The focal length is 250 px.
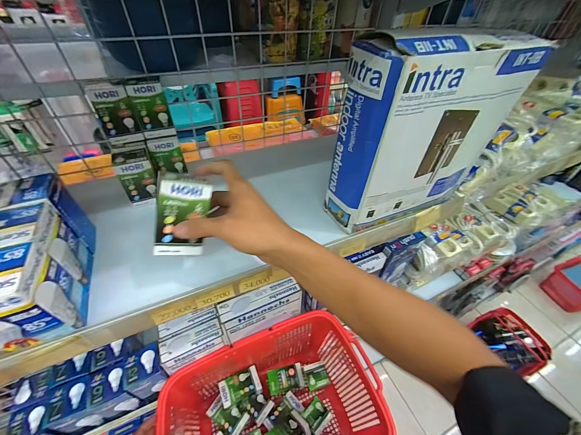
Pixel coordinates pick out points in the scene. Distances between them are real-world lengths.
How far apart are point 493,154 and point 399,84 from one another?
0.34 meters

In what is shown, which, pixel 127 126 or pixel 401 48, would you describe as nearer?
pixel 401 48

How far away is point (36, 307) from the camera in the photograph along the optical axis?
0.24 m

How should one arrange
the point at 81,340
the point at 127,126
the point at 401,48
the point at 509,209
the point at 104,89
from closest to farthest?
the point at 401,48 → the point at 81,340 → the point at 104,89 → the point at 127,126 → the point at 509,209

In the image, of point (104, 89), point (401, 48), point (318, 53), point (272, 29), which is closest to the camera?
point (401, 48)

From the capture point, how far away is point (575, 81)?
2.102ft

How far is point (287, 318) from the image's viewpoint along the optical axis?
577 millimetres

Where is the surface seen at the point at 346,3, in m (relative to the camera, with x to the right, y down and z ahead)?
(0.114, -0.434, 0.505)

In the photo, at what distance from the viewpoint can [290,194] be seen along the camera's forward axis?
0.53 metres

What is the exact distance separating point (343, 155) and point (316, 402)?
56.4 centimetres

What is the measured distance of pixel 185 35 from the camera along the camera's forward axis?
427 mm

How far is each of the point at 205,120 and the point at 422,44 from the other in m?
0.44

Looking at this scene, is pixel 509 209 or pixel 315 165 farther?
pixel 509 209

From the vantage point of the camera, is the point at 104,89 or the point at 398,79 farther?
the point at 104,89

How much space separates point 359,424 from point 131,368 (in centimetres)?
52.8

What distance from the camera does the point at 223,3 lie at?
419mm

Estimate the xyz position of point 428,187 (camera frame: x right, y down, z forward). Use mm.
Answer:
(227, -50, 410)

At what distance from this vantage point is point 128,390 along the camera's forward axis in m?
0.45

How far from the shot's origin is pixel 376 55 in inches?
10.11

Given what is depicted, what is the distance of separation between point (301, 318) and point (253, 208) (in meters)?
0.40

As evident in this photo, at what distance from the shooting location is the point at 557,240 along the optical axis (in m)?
1.67

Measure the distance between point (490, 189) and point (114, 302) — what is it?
0.69 metres

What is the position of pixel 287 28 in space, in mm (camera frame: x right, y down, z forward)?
(-7, -370, 487)
